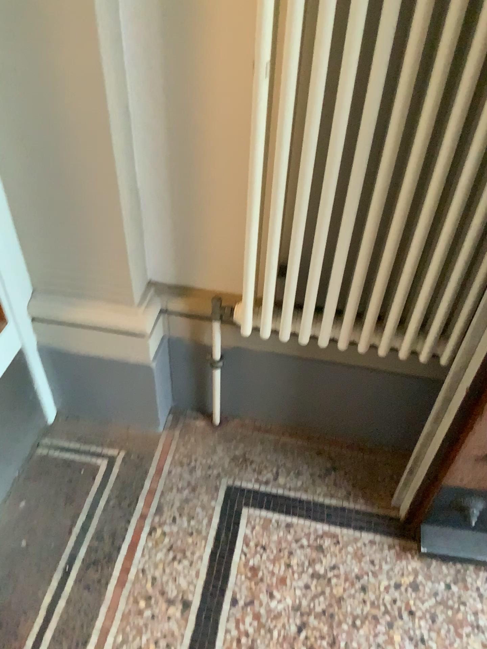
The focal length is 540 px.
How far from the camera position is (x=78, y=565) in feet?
4.19

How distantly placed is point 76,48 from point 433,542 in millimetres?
1325

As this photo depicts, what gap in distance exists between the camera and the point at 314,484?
4.79 feet

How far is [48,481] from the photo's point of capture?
143 centimetres

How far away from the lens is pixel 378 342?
1.23m

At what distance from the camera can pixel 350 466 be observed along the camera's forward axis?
151 cm

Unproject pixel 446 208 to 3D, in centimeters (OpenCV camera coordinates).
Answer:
(38, -20, 100)

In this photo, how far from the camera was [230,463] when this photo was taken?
1.50 metres

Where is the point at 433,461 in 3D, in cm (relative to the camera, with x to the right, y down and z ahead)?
(41, 31, 116)

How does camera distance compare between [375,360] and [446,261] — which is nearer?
[446,261]

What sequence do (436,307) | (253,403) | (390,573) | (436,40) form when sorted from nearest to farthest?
(436,40), (436,307), (390,573), (253,403)

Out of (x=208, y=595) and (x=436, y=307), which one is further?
(x=208, y=595)

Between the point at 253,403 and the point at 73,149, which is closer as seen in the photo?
the point at 73,149

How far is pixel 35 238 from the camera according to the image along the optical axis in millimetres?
1233

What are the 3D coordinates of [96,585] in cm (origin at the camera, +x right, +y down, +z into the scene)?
(-34, 62, 124)

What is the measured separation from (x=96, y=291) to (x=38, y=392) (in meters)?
0.34

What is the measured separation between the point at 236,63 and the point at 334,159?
261 mm

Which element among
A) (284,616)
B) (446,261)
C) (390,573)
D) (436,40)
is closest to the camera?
(436,40)

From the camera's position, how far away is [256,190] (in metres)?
1.03

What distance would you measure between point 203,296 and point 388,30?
2.44 feet

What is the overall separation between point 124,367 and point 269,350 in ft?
1.26

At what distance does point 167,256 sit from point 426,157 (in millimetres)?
656

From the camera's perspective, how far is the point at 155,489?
56.5 inches
